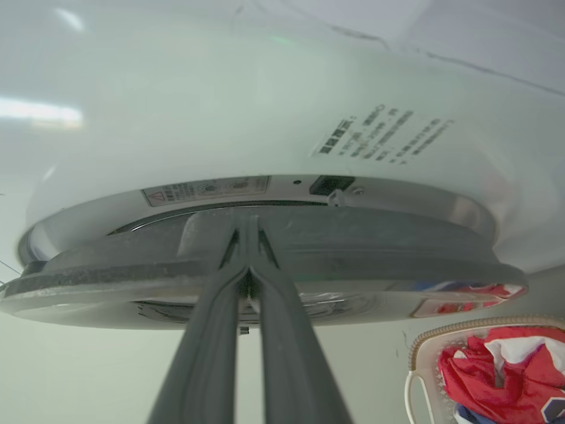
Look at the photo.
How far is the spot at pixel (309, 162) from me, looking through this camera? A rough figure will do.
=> 15 centimetres.
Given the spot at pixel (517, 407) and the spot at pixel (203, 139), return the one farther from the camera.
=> The spot at pixel (517, 407), I'd say.
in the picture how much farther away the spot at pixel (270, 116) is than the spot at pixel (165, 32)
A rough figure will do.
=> About 4 centimetres further away.
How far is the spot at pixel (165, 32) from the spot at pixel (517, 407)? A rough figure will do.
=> I get 63 centimetres.
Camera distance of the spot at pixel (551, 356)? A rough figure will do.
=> Somewhere near 42 centimetres.
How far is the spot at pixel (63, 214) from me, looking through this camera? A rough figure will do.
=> Approximately 15 centimetres.
